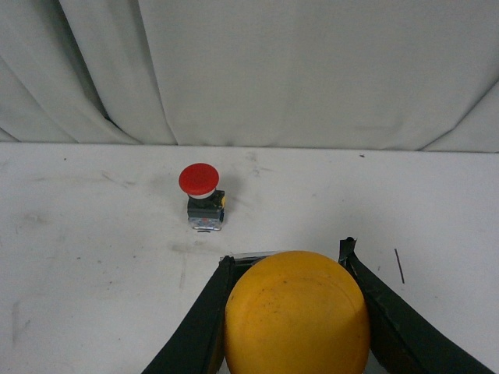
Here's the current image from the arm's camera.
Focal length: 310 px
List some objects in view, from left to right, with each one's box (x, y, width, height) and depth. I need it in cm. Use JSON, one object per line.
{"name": "gray curtain", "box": [0, 0, 499, 152], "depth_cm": 30.7}
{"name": "red emergency stop button", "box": [179, 163, 40, 36], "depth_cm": 29.5}

